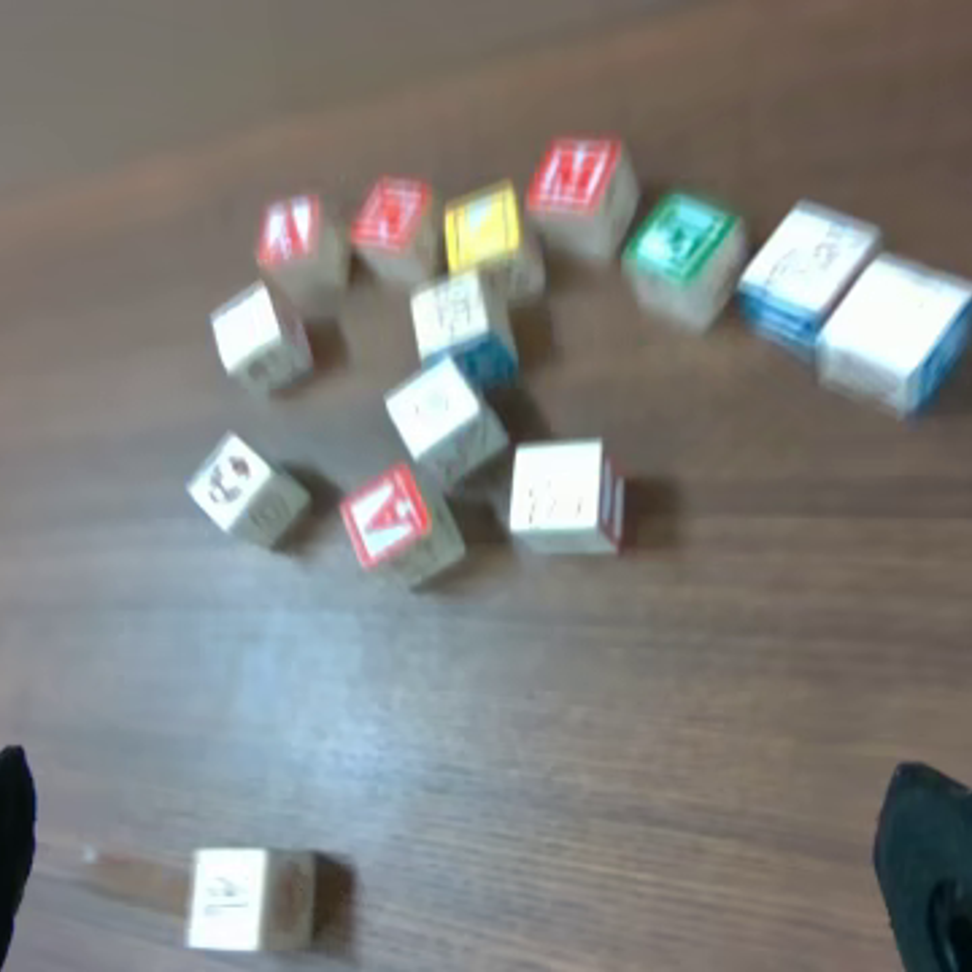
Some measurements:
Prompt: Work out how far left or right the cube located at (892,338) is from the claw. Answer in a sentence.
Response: In the left-right direction, the cube located at (892,338) is displaced from the claw by 12.6 centimetres to the right.

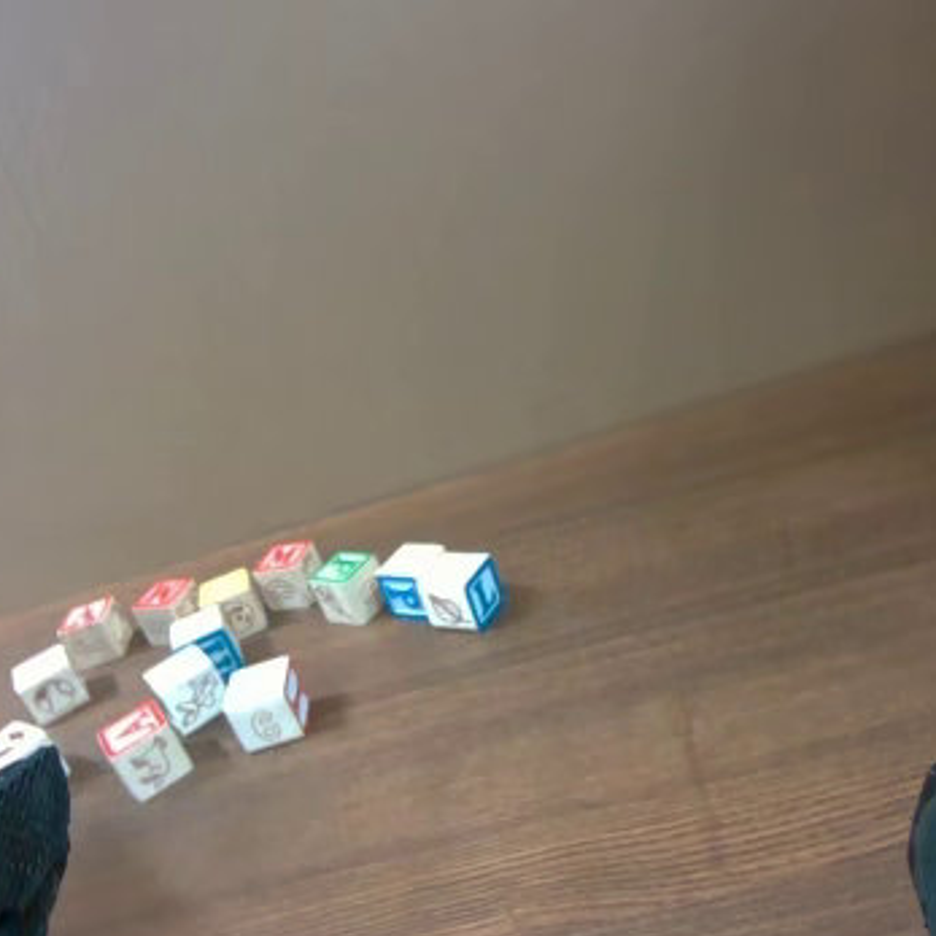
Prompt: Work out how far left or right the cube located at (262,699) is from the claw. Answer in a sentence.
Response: In the left-right direction, the cube located at (262,699) is displaced from the claw by 10.8 centimetres to the left.

